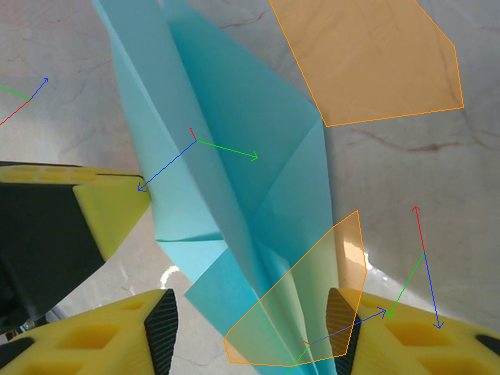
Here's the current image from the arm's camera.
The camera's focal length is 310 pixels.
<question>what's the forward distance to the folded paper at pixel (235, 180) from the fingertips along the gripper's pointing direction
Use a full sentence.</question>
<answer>Ignoring sideways offset, the folded paper at pixel (235, 180) is ahead of the fingertips along the gripper's pointing direction by 0.053 metres.</answer>
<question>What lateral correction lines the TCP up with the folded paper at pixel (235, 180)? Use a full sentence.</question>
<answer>Centering the tool tip on the folded paper at pixel (235, 180) calls for a sideways translation of 0.006 metres to the left.</answer>
